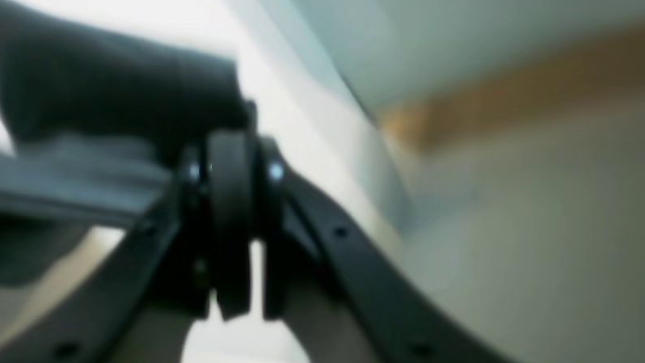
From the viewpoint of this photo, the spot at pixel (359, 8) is 23.7 in away.
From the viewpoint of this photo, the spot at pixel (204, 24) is 17.5 in away.
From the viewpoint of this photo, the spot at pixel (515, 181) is 25.5 in away.
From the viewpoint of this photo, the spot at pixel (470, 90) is 33.1 in away.
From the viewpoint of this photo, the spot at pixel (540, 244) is 22.3 in away.
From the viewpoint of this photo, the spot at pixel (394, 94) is 26.7 in away.
